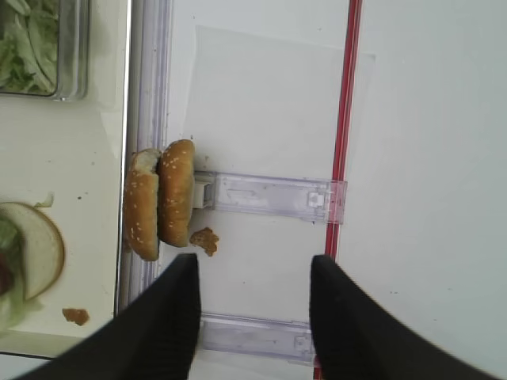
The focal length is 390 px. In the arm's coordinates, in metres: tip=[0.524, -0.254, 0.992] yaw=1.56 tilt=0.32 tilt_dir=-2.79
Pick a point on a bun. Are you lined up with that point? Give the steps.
Bun: at (177, 161)
Going straight down, the gripper lands at: (282, 195)
Offset right in the image ~ -0.072 m
Offset up in the image ~ 0.032 m
Image right, in the arm's axes = (cos(yaw), sin(yaw)) = (cos(1.56), sin(1.56)) = (0.011, 1.000)
Image up, in the arm's axes = (-sin(yaw), cos(yaw)) = (-1.000, 0.011)
Move = offset right * image right + offset up * image up = -0.072 * (0.011, 1.000) + 0.032 * (-1.000, 0.011) = (-0.033, -0.072) m
Goal = tip + move = (0.524, -0.254) + (-0.033, -0.072) = (0.491, -0.326) m
Distance to move = sqrt((-0.033)**2 + (-0.072)**2) = 0.079 m
Lined up (within 0.02 m)? 0.079 >= 0.02, so no
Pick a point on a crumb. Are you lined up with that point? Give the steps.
Crumb: at (204, 239)
Going straight down, the gripper lands at: (282, 195)
Offset right in the image ~ -0.070 m
Offset up in the image ~ -0.042 m
Image right, in the arm's axes = (cos(yaw), sin(yaw)) = (cos(1.56), sin(1.56)) = (0.011, 1.000)
Image up, in the arm's axes = (-sin(yaw), cos(yaw)) = (-1.000, 0.011)
Move = offset right * image right + offset up * image up = -0.070 * (0.011, 1.000) + (-0.042) * (-1.000, 0.011) = (0.041, -0.070) m
Goal = tip + move = (0.524, -0.254) + (0.041, -0.070) = (0.565, -0.324) m
Distance to move = sqrt(0.041**2 + (-0.070)**2) = 0.081 m
Lined up (within 0.02 m)? 0.081 >= 0.02, so no
